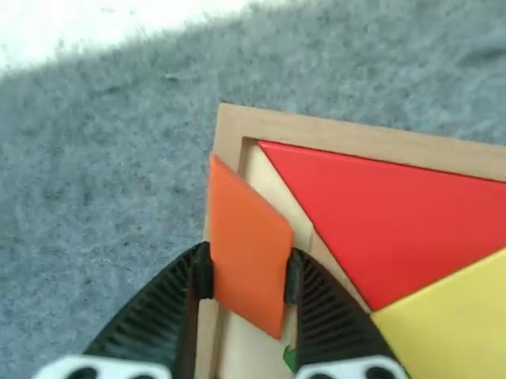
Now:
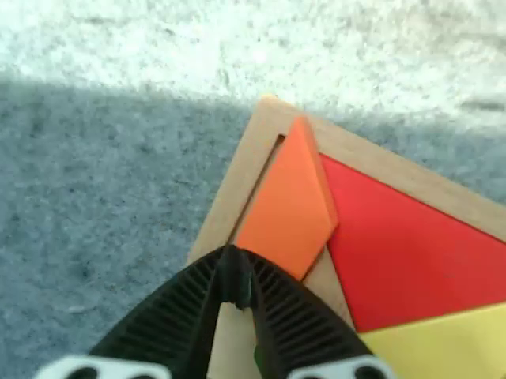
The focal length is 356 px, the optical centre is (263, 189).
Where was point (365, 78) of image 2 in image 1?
[358, 65]
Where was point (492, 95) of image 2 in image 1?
[491, 42]
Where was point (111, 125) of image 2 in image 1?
[146, 172]
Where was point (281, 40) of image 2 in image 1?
[271, 55]
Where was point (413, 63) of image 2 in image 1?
[401, 35]
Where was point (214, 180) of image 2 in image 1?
hidden
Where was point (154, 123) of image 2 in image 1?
[180, 161]
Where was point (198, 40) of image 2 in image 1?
[199, 78]
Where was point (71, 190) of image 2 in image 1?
[127, 238]
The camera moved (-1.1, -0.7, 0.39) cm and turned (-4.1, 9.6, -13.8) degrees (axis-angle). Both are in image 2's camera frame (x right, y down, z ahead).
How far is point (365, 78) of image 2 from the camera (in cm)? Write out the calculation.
In image 1: (358, 65)
Lens distortion: small
Without the rotation = (358, 65) rotated by (4.1, -9.6, 13.8) degrees = (328, 60)
Parallax in x = 328 - 365 = -37 px
Pixels from centre = 328 - 263 = 65 px
Depth = (focal length · move right - pixels from centre · move ahead) / parallax = (356 · (-1.1) - 65 · 0.39) / (-37) = (-391.6 - 25.35) / (-37) = -416.95 / (-37) = 11.3 cm
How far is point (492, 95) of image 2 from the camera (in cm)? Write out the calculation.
In image 1: (491, 42)
Lens distortion: small
Without the rotation = (491, 42) rotated by (4.1, -9.6, 13.8) degrees = (448, 75)
Parallax in x = 448 - 492 = -44 px
Pixels from centre = 448 - 263 = 185 px
Depth = (focal length · move right - pixels from centre · move ahead) / parallax = (356 · (-1.1) - 185 · 0.39) / (-44) = (-391.6 - 72.15) / (-44) = -463.75 / (-44) = 10.5 cm
